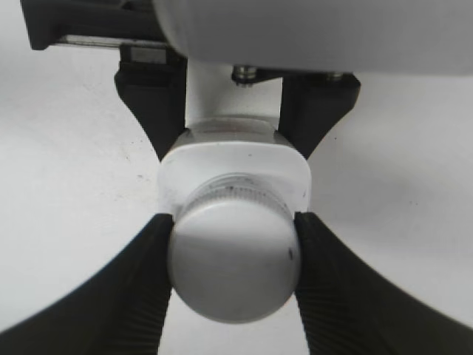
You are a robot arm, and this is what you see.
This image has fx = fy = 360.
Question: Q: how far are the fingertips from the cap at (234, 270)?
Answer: Around 1.9 cm, I'd say.

